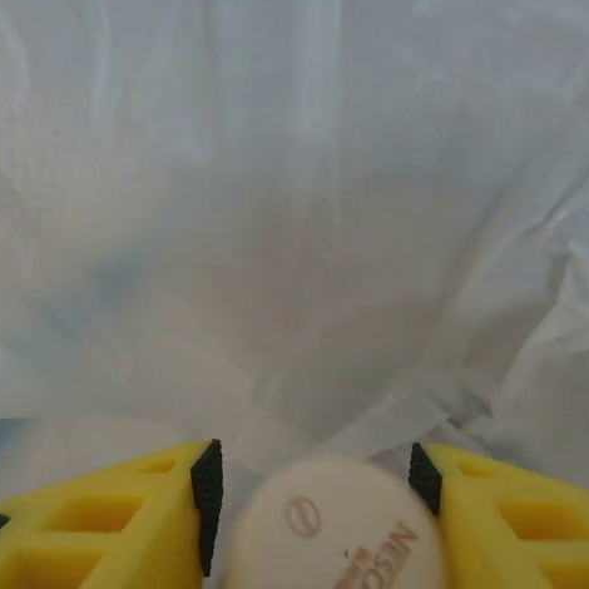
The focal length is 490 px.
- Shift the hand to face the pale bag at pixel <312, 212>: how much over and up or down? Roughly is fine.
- Left 0 centimeters, then up 2 centimeters.
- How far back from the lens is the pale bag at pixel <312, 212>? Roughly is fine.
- 17 centimeters.
